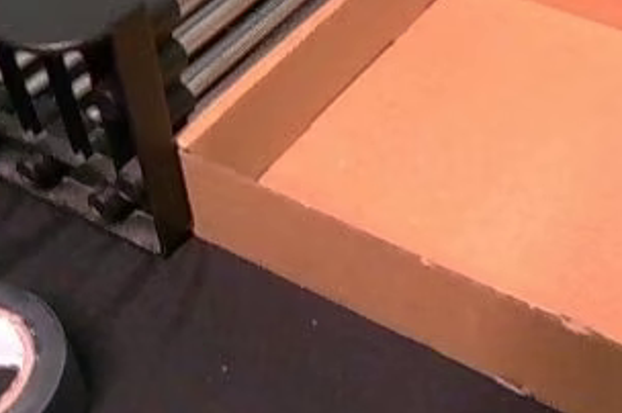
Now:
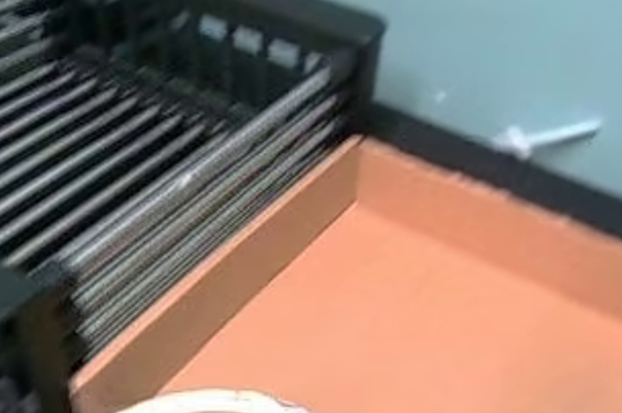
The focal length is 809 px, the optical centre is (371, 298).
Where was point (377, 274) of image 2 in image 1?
[498, 46]
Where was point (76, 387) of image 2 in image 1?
[183, 145]
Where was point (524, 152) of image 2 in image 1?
out of view
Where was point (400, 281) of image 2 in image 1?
[525, 52]
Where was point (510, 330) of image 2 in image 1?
out of view
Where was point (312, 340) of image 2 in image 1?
[432, 114]
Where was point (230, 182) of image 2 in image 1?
out of view
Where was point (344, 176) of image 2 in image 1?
out of view
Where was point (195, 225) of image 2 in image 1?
out of view
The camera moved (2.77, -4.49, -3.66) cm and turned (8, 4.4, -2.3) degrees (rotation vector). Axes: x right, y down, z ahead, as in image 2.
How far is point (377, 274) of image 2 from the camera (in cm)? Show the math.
In image 1: (498, 46)
Lens distortion: small
Corrected for the turn = (498, 46) rotated by (-8, -4.4, 2.3) degrees = (439, 171)
Shift in y = 171 - 274 = -103 px
Pixels from centre = 171 - 298 = -127 px
Depth = (focal length * move down - pixels from centre * move ahead) / shift = (809 * (-4.49) - (-127) * (-3.66)) / (-103) = (-3632.41 - 464.82) / (-103) = -4097.23 / (-103) = 39.8 cm
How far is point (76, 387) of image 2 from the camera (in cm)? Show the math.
In image 1: (183, 145)
Lens distortion: small
Corrected for the turn = (183, 145) rotated by (-8, -4.4, 2.3) degrees = (124, 249)
Shift in y = 249 - 387 = -138 px
Pixels from centre = 249 - 298 = -49 px
Depth = (focal length * move down - pixels from centre * move ahead) / shift = (809 * (-4.49) - (-49) * (-3.66)) / (-138) = (-3632.41 - 179.34) / (-138) = -3811.75 / (-138) = 27.6 cm
